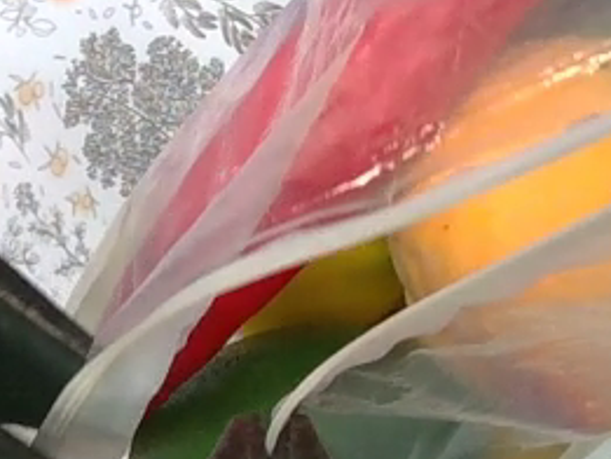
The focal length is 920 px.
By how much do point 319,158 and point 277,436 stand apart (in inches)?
1.87

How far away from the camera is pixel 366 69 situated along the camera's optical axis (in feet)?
0.51

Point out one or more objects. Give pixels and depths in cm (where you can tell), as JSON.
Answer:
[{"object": "orange fruit", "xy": [586, 214]}, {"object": "chilli", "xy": [359, 55], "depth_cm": 15.8}]

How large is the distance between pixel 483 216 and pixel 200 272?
0.05 metres

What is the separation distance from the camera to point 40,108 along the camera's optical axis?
0.49 m

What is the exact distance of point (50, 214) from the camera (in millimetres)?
488

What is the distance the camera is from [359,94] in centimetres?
15.5

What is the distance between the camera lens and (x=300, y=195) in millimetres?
149

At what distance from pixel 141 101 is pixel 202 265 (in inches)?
12.30

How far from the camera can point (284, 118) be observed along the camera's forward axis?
155mm

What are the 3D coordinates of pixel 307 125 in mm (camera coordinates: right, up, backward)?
(0, 17, -154)

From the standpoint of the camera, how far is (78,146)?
0.47 metres

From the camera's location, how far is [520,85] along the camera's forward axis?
156mm

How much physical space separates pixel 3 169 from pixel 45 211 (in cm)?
4.4

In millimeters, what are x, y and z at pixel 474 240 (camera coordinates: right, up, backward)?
(27, -2, -150)
